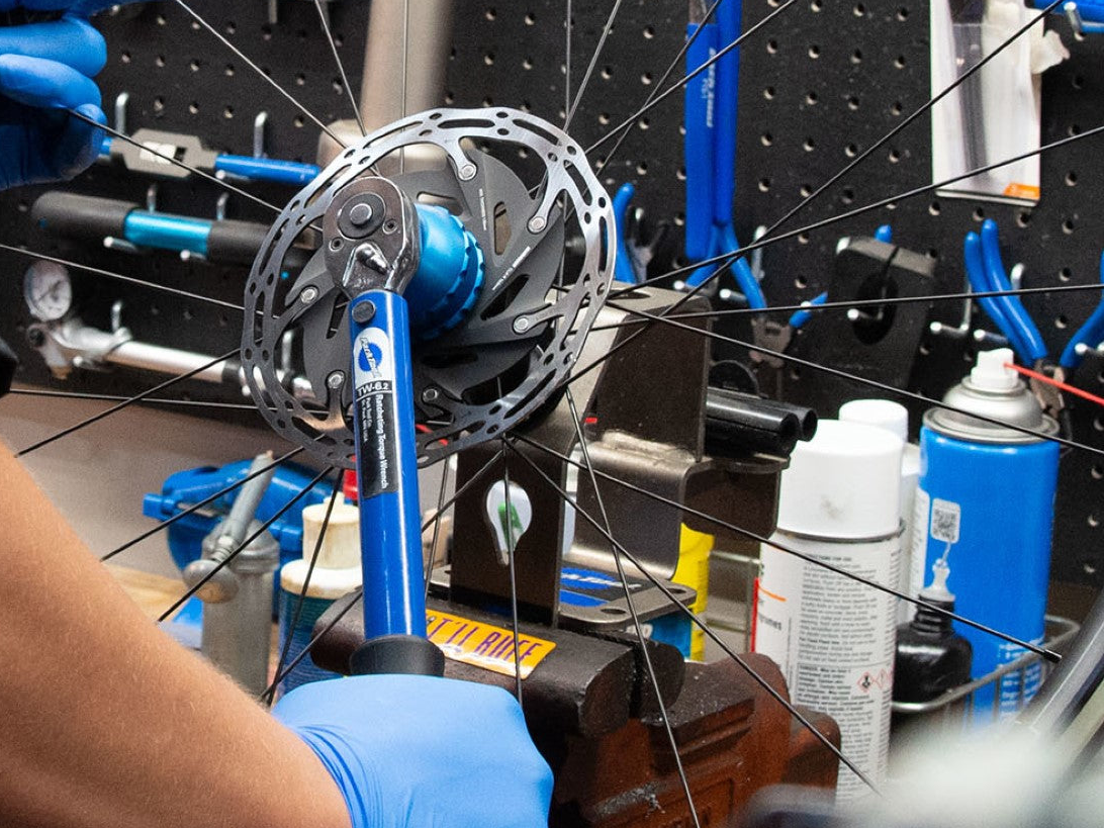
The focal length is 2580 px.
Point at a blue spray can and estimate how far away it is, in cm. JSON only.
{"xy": [991, 518], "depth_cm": 128.0}
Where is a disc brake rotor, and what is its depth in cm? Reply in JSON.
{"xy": [507, 309], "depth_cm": 104.7}
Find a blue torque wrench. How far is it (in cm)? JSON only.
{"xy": [393, 601], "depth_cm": 96.3}
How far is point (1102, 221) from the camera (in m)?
1.300
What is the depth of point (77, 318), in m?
1.630
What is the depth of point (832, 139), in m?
1.375
